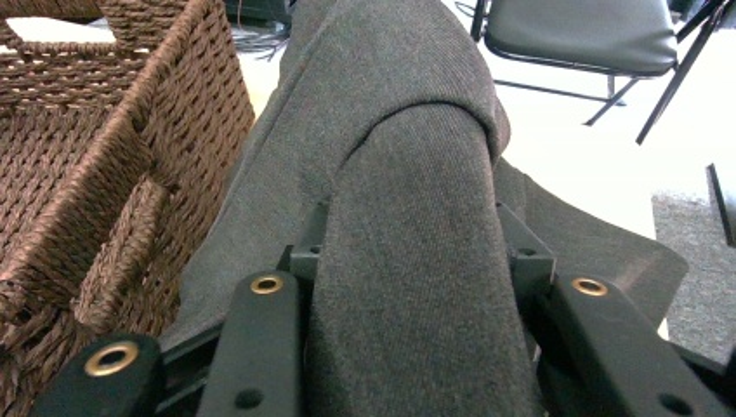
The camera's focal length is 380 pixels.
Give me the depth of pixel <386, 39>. 93 mm
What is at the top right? It is a chair with a dark seat and dark metal legs.
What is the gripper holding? Dark grey fabric
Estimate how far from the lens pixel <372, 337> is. 63 mm
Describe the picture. A black gripper holds a piece of dark grey fabric beside a brown woven basket, with a dark chair in the background.
